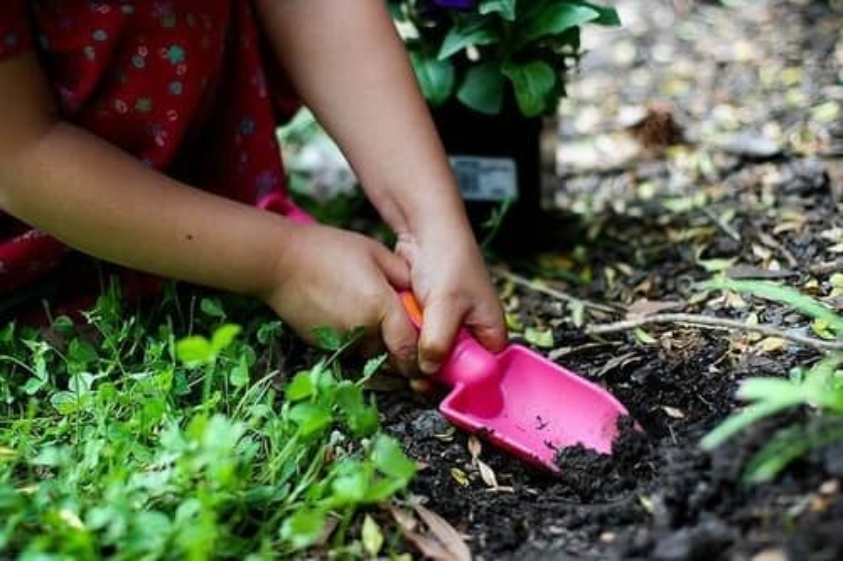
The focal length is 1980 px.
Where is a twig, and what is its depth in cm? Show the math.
Pixel: (547, 290)
Edge pixels: (493, 270), (614, 310)
Span in pixels = sqrt((614 - 493)**2 + (310 - 270)**2) = 127 px
Physical span ~ 8.2 cm
Depth = focal length * physical span / span in pixels = 1980 * 8.2 / 127 = 127.8 cm
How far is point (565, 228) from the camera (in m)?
1.355
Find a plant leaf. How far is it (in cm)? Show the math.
Pixel: (742, 422)
Edge pixels: (700, 443), (789, 401)
Span in pixels = sqrt((789 - 700)**2 + (443 - 401)**2) = 98 px
Physical span ~ 4.6 cm
Depth = focal length * physical span / span in pixels = 1980 * 4.6 / 98 = 92.9 cm
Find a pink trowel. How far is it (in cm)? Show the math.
Pixel: (511, 390)
Edge pixels: (258, 204), (609, 450)
Span in pixels = sqrt((609 - 258)**2 + (450 - 204)**2) = 429 px
Physical span ~ 23.7 cm
Depth = focal length * physical span / span in pixels = 1980 * 23.7 / 429 = 109.4 cm
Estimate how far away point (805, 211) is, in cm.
129.1
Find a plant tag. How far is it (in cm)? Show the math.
Pixel: (486, 177)
Edge pixels: (451, 165), (516, 186)
Span in pixels = sqrt((516 - 451)**2 + (186 - 165)**2) = 68 px
Physical span ~ 4.6 cm
Depth = focal length * physical span / span in pixels = 1980 * 4.6 / 68 = 133.9 cm
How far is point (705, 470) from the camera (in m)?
0.960
